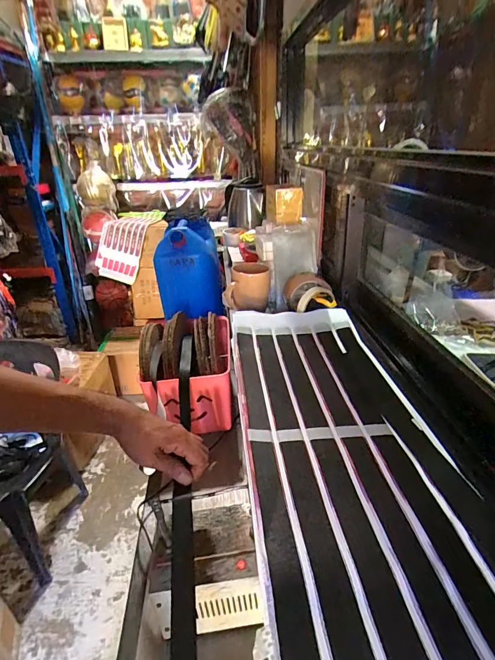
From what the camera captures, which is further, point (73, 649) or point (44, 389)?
point (73, 649)

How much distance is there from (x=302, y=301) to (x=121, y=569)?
1.303m

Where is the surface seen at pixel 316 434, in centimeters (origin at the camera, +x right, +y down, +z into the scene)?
(8.0, 12.1, 42.1)

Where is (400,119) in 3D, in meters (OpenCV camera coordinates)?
(0.975, -1.340, 2.317)

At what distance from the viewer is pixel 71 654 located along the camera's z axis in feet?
3.733

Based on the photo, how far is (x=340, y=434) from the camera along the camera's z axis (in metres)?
0.422

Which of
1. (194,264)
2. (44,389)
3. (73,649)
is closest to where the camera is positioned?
(44,389)

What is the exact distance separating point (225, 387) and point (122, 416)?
363 millimetres

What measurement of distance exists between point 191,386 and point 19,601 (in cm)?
117.4

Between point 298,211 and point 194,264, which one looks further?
point 194,264

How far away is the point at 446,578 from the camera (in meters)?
0.281

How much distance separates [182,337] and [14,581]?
1230mm

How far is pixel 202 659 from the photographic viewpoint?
19.49 inches

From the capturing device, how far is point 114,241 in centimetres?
216.0

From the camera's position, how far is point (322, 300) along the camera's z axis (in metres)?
0.695

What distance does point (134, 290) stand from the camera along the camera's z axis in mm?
2443

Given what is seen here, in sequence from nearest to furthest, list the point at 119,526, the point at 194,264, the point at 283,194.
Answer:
the point at 283,194 → the point at 194,264 → the point at 119,526

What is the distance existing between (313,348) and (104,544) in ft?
4.504

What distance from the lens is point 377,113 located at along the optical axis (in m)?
2.273

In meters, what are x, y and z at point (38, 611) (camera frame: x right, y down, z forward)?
(-0.715, 0.966, 1.246)

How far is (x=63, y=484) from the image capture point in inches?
67.18

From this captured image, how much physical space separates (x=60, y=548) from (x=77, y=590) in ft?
0.684
